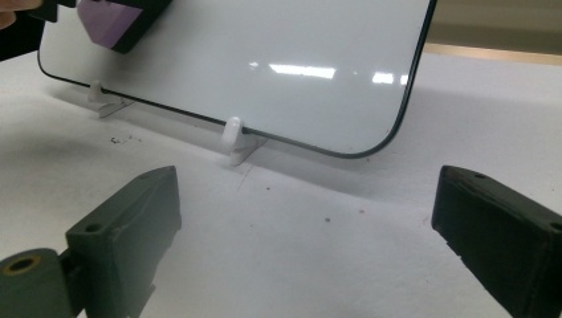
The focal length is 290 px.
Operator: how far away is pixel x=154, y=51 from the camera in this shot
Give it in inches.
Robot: 9.8 inches
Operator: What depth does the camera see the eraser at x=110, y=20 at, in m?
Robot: 0.231 metres
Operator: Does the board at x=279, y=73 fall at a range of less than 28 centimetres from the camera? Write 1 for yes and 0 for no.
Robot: 1
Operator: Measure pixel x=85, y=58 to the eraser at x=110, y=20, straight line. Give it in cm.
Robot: 8.4 centimetres
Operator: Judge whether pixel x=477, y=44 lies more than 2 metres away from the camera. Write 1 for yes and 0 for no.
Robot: 0
